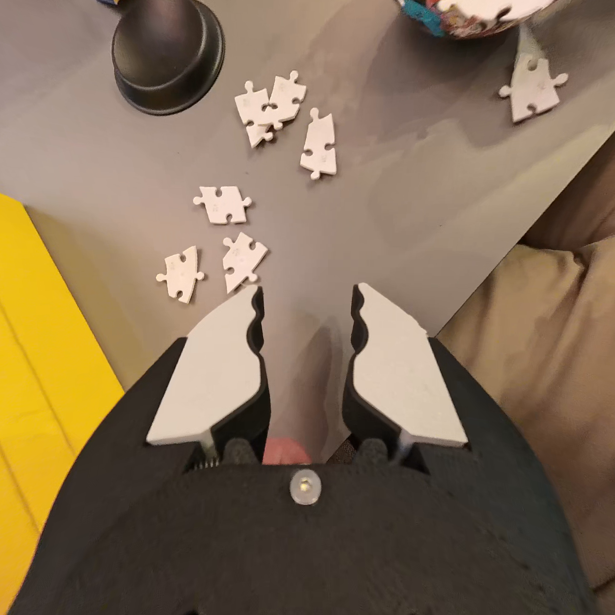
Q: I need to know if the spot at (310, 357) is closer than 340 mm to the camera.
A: Yep
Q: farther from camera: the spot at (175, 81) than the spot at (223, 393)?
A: Yep
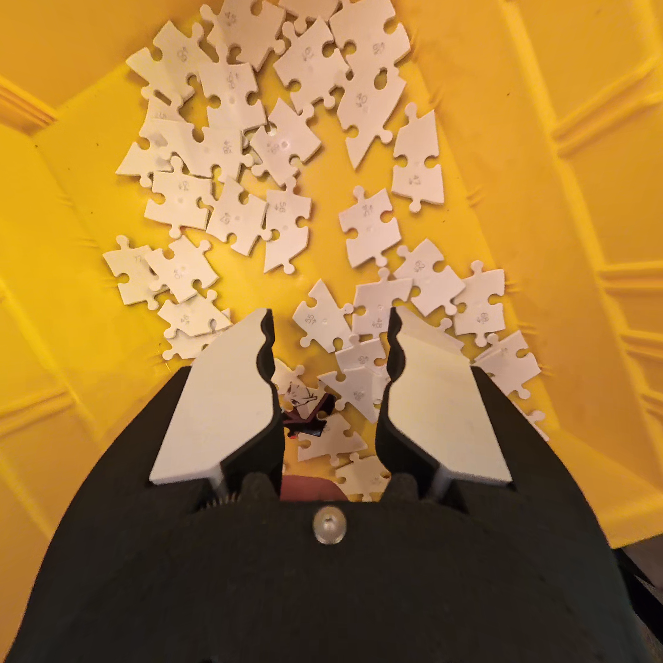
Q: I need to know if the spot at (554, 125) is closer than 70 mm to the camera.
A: Nope
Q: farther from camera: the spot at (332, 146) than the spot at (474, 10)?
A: Yep
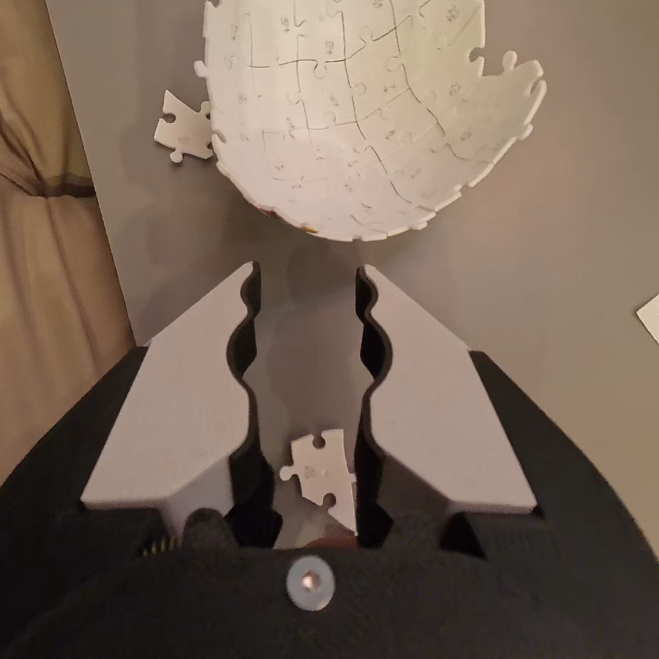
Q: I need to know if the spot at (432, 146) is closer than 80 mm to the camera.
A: Nope
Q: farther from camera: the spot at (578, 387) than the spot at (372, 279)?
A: Yep
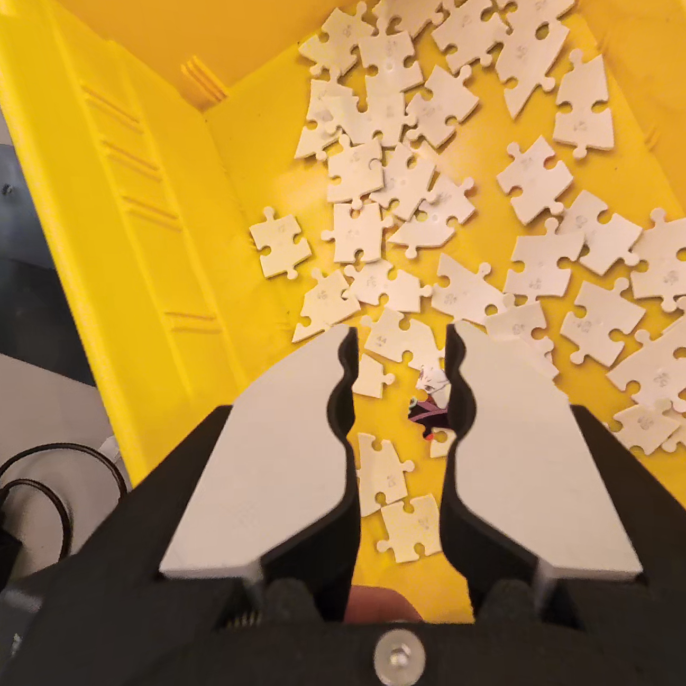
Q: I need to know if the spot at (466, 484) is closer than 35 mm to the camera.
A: Nope
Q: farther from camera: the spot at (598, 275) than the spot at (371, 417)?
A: Nope
